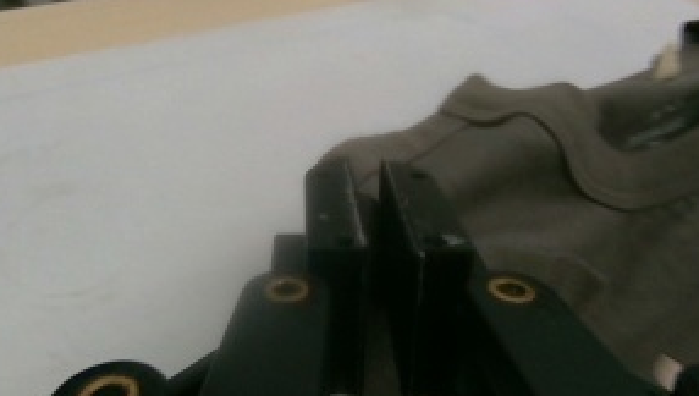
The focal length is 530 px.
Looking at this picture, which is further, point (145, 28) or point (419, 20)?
point (419, 20)

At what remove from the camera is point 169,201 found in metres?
0.21

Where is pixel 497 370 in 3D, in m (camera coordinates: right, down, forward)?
(0.018, 0.021, 0.066)

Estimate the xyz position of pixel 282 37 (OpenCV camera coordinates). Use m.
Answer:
(-0.039, -0.093, 0.305)

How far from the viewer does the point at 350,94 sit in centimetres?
28.1

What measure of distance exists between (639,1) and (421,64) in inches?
8.65

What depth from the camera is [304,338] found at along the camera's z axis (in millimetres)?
66

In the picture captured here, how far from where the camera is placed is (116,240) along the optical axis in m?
0.20

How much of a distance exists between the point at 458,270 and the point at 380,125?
19.3 cm

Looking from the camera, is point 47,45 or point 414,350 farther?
point 47,45

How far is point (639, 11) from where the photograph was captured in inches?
15.83

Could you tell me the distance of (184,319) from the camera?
18.1 centimetres

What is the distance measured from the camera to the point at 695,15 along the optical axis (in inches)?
16.20

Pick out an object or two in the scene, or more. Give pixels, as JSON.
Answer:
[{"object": "ribbed collar", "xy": [573, 157]}]

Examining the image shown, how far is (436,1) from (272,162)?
0.20 m

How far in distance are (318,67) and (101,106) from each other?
115mm

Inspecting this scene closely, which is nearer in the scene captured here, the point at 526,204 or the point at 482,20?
the point at 526,204

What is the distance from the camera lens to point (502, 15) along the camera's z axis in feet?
1.19
